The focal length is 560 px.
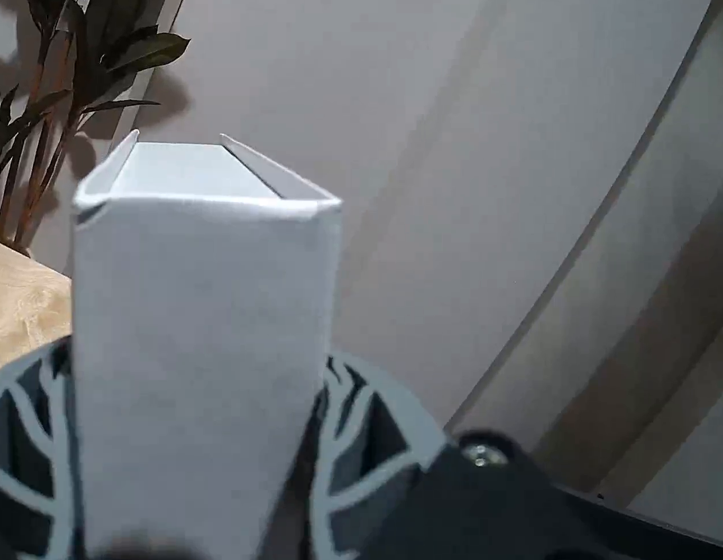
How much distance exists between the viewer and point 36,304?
1.940ft

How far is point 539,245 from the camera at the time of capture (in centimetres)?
166.5

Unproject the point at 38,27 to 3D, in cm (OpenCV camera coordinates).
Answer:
(-78.3, -62.1, 117.1)

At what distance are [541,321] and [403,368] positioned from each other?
20.07 inches

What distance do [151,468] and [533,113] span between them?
1.563 metres

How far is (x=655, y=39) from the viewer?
1.452 m

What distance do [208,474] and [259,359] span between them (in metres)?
0.023

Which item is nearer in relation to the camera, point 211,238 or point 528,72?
point 211,238

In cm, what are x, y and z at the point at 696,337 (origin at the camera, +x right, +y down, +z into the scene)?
(115.7, 21.3, 207.3)

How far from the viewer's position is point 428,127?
1599 millimetres

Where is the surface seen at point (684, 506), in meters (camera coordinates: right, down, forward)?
(1.184, 0.828, 2.146)

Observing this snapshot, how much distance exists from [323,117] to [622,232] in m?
1.007

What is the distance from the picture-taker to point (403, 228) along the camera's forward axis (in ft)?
5.297

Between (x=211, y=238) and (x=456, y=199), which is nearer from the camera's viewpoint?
(x=211, y=238)

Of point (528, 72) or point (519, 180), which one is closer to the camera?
point (528, 72)

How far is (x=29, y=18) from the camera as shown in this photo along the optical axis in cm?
125.1

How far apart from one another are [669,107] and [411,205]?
2.814ft

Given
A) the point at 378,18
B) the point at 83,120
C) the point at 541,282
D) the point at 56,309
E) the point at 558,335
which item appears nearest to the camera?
the point at 56,309

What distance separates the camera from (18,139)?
4.082 ft

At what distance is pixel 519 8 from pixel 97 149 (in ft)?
3.876

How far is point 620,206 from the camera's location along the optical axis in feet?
6.072

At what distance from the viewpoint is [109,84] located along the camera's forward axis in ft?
4.267

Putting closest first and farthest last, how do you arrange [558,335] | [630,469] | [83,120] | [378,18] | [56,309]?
[56,309]
[83,120]
[378,18]
[558,335]
[630,469]
